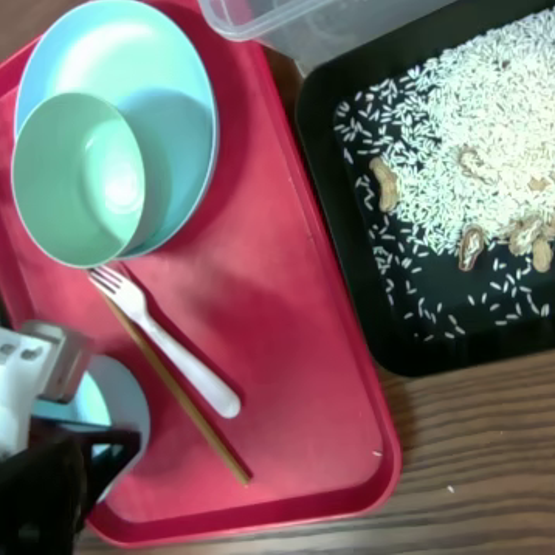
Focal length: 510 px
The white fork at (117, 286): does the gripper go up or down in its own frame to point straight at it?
It's down in the gripper's frame.
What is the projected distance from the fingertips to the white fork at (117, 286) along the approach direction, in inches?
11 in.
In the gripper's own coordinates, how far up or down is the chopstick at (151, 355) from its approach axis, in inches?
It's 6 in down.
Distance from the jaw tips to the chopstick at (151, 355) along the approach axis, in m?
Still 0.26 m.
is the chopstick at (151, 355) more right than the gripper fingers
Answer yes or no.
No
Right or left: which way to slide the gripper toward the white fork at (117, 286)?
Going by the photo, left.
